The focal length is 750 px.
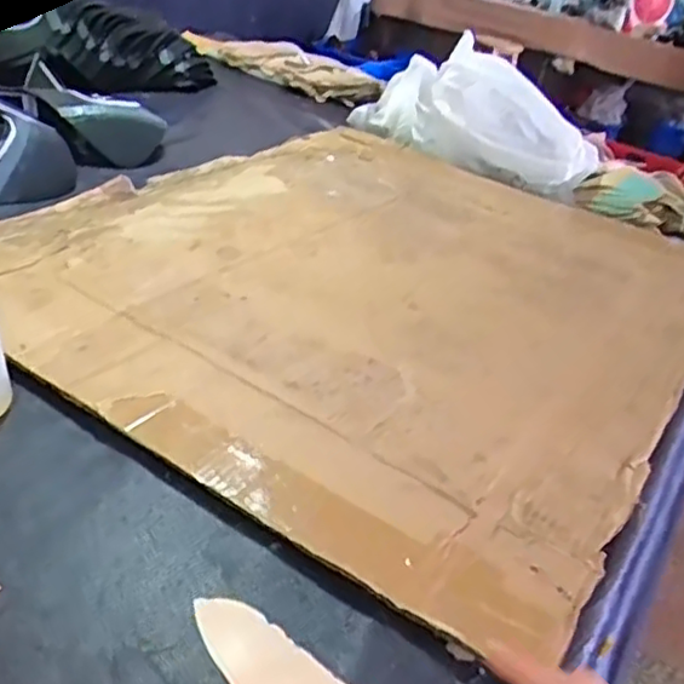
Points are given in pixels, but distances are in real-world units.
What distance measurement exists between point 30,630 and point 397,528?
0.214m

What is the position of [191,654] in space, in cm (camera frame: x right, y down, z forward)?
(-7.7, 16.1, 38.8)

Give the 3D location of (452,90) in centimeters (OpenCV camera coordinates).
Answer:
(16.6, -37.8, 112.9)

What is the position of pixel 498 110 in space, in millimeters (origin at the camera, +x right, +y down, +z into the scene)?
(253, -374, 1217)

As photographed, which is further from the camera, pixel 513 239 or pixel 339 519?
pixel 513 239

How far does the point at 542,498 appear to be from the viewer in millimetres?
505

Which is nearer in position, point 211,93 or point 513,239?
point 513,239

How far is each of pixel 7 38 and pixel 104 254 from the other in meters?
0.624

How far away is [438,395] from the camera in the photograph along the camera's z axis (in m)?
0.599

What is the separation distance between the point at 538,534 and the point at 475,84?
3.034 feet

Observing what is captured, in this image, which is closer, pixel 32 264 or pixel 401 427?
pixel 401 427

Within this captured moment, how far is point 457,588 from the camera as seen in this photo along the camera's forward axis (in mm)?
432

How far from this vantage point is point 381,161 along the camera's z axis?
108.7 cm

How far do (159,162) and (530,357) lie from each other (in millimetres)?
606

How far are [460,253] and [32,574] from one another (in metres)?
0.581

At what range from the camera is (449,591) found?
0.429m

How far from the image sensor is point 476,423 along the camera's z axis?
567 millimetres

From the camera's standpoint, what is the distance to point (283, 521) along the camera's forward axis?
1.510ft

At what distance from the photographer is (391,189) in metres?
0.995

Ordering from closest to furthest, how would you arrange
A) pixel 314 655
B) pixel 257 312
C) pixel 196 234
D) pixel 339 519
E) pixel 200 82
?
1. pixel 314 655
2. pixel 339 519
3. pixel 257 312
4. pixel 196 234
5. pixel 200 82

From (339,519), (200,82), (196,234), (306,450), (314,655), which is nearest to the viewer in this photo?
(314,655)

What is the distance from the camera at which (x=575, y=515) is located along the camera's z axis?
49.7 cm

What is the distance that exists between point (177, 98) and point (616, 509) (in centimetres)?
101.0
